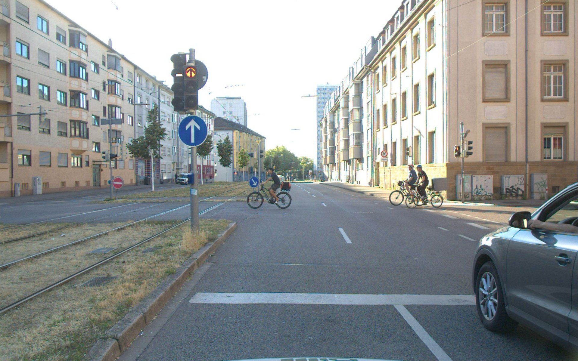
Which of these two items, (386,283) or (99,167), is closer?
(386,283)

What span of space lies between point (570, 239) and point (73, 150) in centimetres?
4944

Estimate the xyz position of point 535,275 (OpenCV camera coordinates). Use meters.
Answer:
(2.05, 0.79, 4.12)

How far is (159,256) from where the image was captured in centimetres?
831

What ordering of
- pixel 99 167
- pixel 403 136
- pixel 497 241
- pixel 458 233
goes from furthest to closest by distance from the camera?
pixel 99 167, pixel 403 136, pixel 458 233, pixel 497 241

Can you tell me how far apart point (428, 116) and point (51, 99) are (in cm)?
3266

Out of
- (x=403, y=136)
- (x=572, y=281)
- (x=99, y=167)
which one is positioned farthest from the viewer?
(x=99, y=167)

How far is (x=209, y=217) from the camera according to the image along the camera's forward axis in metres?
16.1

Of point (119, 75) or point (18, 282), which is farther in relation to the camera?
point (119, 75)

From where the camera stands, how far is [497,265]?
16.2 feet

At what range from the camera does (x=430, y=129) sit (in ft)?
100

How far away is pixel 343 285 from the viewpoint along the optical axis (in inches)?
267

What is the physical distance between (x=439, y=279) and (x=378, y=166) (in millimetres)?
40621

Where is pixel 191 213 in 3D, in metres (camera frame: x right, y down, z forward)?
(-3.82, 1.26, 18.10)

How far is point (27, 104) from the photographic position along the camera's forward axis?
39265mm

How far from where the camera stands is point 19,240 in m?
11.0

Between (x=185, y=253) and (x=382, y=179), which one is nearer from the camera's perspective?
(x=185, y=253)

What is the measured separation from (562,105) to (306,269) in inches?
995

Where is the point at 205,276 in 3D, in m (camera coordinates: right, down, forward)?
(-1.28, 1.37, 7.05)

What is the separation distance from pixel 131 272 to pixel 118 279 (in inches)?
10.8

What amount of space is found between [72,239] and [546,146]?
2577cm

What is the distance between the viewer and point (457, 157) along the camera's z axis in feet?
90.2

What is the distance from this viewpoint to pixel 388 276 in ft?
24.4
